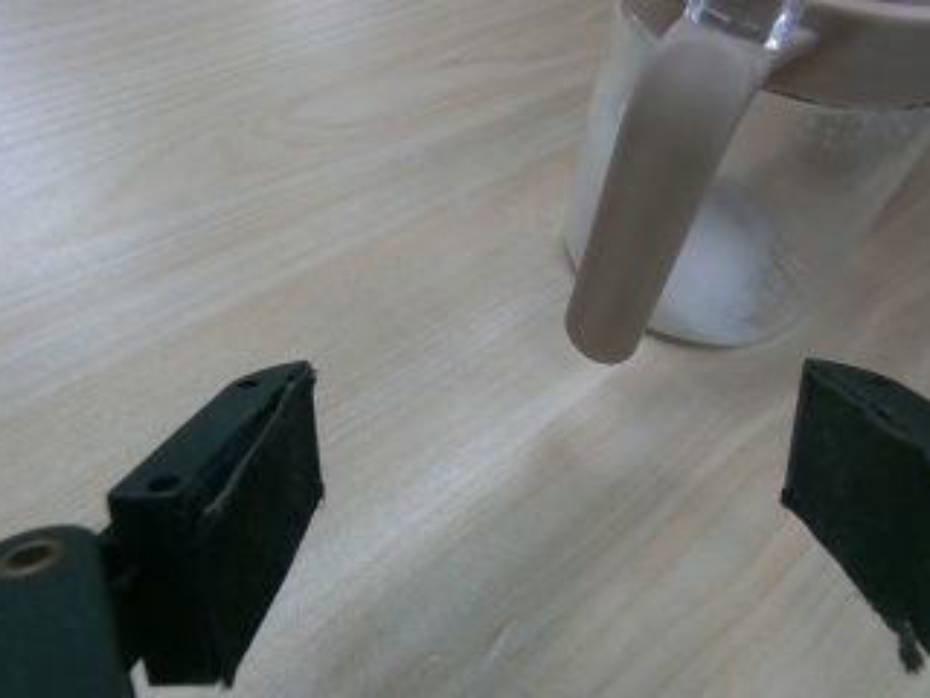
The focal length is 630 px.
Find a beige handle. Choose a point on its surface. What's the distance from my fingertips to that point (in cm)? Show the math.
Where the fingertips would meet: at (559, 391), depth ≈ 11.4 cm
Beige handle: at (704, 74), depth ≈ 9.9 cm
Forward = object depth - fingertip depth = 9.9 - 11.4 = -1.5 cm
Right of the fingertips ≈ 2.2 cm
Down from the fingertips ≈ -5.1 cm
Distance = sqrt(forward^2 + right^2 + down^2) = sqrt((-1.5)^2 + 2.2^2 + (-5.1)^2) = 5.8 cm
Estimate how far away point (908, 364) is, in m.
0.185
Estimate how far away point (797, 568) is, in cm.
14.2
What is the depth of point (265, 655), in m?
0.120
